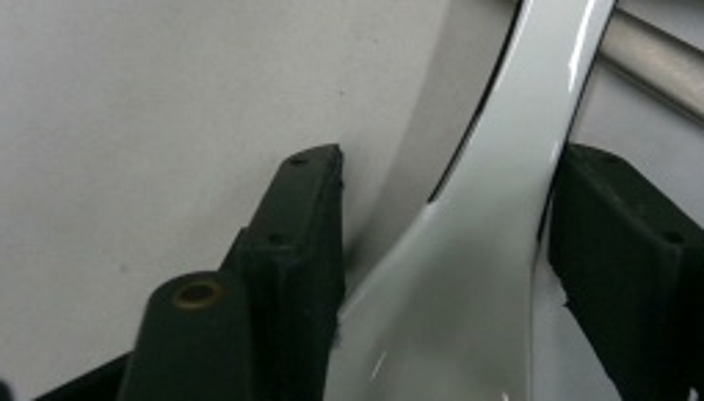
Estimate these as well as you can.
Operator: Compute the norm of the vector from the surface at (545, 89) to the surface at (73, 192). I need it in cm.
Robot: 8.6 cm.
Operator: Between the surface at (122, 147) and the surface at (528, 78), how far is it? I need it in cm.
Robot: 7.4 cm.
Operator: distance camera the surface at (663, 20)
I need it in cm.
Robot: 10.7 cm.
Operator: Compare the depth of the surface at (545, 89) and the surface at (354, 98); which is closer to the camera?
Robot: The surface at (545, 89).
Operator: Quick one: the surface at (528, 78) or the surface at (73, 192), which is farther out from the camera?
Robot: The surface at (73, 192).
